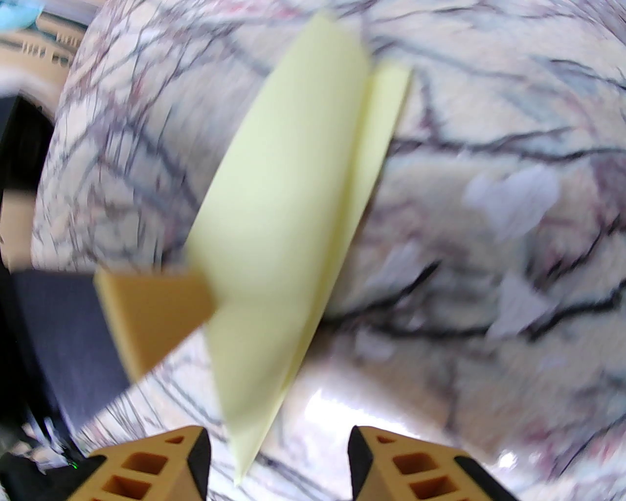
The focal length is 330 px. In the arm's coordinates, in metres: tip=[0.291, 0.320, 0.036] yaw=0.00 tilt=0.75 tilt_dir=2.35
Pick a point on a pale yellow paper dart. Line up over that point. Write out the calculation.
Pale yellow paper dart: pixel (244, 251)
Spot straight below the gripper: (342, 380)
Gap right in the image ≈ -0.014 m
Gap up in the image ≈ 0.050 m
Image right, in the arm's axes = (cos(yaw), sin(yaw)) = (cos(0.00), sin(0.00)) = (1.000, 0.000)
Image up, in the arm's axes = (-sin(yaw), cos(yaw)) = (0.000, 1.000)
Move = gap right · image right + gap up · image up = -0.014 · (1.000, 0.000) + 0.050 · (0.000, 1.000) = (-0.014, 0.050) m
Target = tip + move = (0.291, 0.320) + (-0.014, 0.050) = (0.277, 0.370) m
Length of the move = √((-0.014)² + 0.050²) = 0.052 m
Already lined up (within 0.02 m)? 0.052 ≥ 0.02, so no
